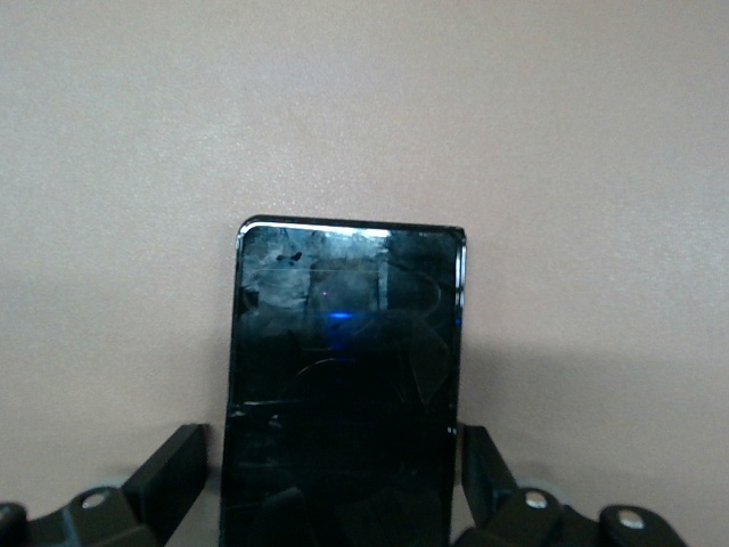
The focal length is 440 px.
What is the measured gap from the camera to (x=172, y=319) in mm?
145

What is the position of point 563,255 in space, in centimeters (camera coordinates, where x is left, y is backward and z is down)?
(-6.7, -15.0, -0.7)

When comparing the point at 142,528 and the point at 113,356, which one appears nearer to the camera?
the point at 142,528

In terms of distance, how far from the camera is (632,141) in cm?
15.2

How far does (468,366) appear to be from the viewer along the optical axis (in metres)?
0.149

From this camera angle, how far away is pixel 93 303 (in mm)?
144

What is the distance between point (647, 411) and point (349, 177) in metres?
0.130

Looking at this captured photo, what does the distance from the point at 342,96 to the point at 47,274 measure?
11.4cm

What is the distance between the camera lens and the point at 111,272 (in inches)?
5.70

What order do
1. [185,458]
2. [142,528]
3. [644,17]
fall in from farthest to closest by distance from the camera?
[644,17]
[185,458]
[142,528]

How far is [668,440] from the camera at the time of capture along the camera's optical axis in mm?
150

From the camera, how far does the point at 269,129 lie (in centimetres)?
14.8

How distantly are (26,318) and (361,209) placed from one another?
0.381 ft

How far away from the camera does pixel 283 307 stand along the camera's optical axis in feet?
0.441

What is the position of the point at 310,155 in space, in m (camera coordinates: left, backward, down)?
(0.019, -0.148, -0.040)

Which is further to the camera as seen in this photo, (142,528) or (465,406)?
(465,406)

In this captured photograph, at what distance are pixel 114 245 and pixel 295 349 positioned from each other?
0.232 feet
